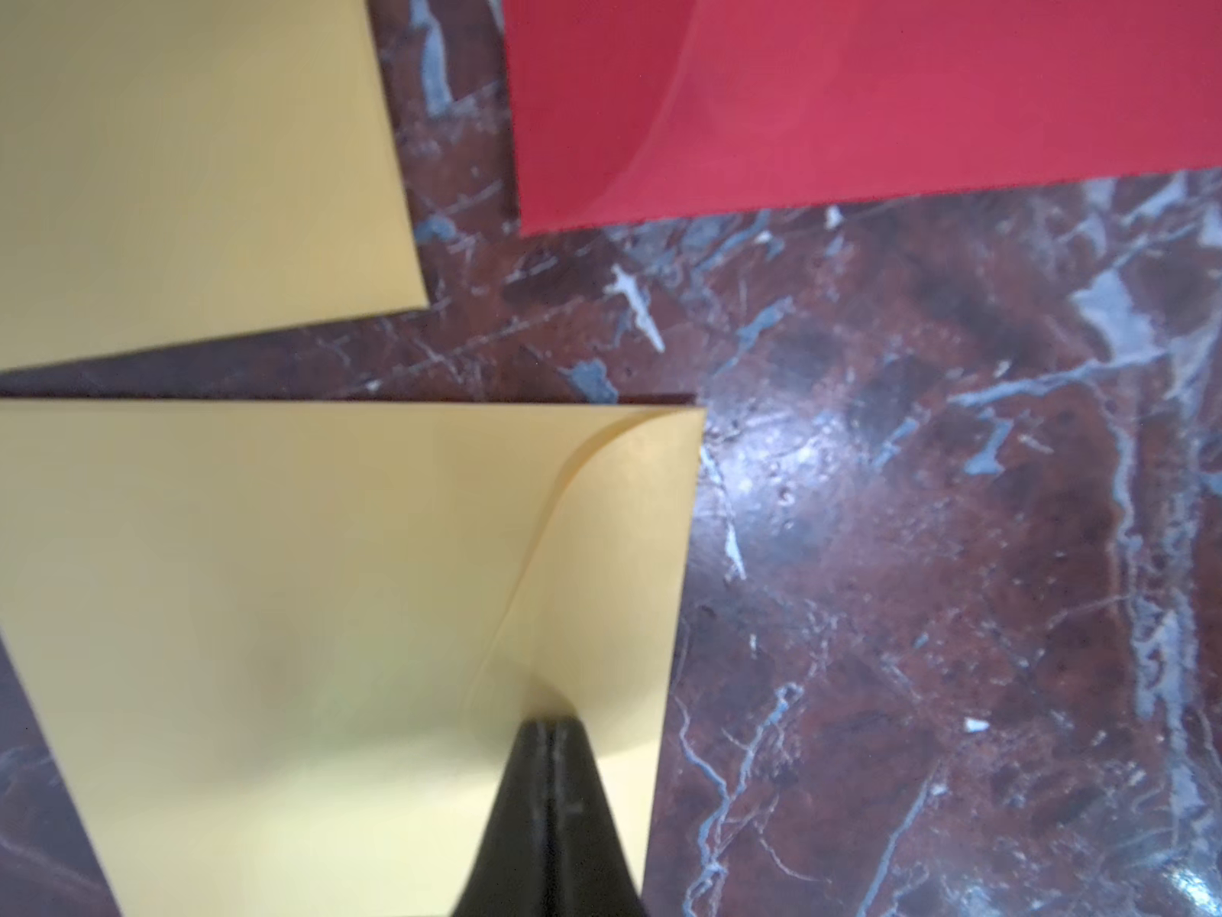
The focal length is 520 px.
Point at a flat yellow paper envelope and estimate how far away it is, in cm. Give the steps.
Location: (295, 594)
Endpoints: (9, 658), (671, 661)
Size in the image = √((671 - 9)² + (661 - 658)²) = 662 px
Real size ≈ 11.1 cm
Depth = focal length × real size / size in the image = 520 × 11.1 / 662 = 8.7 cm
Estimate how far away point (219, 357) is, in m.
0.070
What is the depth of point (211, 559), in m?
0.080
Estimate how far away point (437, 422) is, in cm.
7.4
